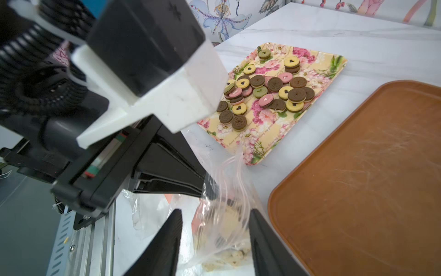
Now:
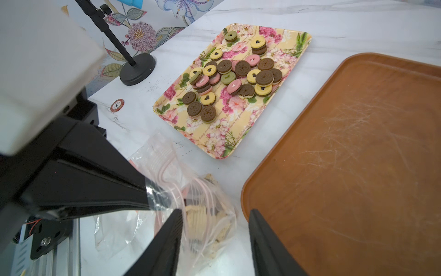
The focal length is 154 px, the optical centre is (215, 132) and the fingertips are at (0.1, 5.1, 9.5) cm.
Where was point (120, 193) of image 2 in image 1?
[189, 177]
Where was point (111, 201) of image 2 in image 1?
[182, 182]
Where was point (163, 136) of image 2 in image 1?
[196, 138]
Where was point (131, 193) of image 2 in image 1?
[195, 179]
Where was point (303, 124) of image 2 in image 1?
[334, 142]
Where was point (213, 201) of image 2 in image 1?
[249, 203]
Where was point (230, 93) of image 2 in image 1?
[261, 105]
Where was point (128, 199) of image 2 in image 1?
[192, 183]
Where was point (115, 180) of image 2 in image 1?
[187, 166]
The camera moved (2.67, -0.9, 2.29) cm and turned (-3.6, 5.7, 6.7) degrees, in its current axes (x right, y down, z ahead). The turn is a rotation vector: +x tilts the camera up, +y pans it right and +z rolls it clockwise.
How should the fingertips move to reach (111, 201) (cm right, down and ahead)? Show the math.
Match in image 1: (182, 182)
Lens distortion: small
Corrected for the turn = (182, 182) rotated by (3.6, -5.7, -6.7) degrees = (172, 177)
Parallax in x = 172 - 111 = 61 px
Pixels from centre = 172 - 215 = -43 px
Depth = (focal length × move right - pixels from centre × move ahead) / parallax = (154 × 2.67 - (-43) × 2.29) / 61 = (411.18 - (-98.47)) / 61 = 509.65 / 61 = 8.4 cm
Right of the camera ≈ -5.7 cm
Down from the camera ≈ 3.5 cm
From the fingertips = (right, down, depth) - fingertips = (-5.7, 3.5, 8.4) - (0.1, 5.1, 9.5) = (-5.8, -1.6, -1.1) cm
If I closed now, would that point be between the fingertips? no
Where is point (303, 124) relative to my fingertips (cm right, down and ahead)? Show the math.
Match in image 1: (334, 142)
Lens distortion: small
Corrected for the turn = (334, 142) rotated by (3.6, -5.7, -6.7) degrees = (311, 120)
Parallax in x = 311 - 303 = 8 px, too small to triangulate
Depth by eye ≈ 22.9 cm
Right of the camera = (x - centre x) × depth / focal length = (303 - 215) × 22.9 / 154 = 13.1 cm
Down from the camera = (y - centre y) × depth / focal length = (124 - 132) × 22.9 / 154 = -1.2 cm
From the fingertips = (right, down, depth) - fingertips = (13.1, -1.2, 22.9) - (0.1, 5.1, 9.5) = (13.0, -6.3, 13.4) cm
If I closed now, would that point be between the fingertips? no
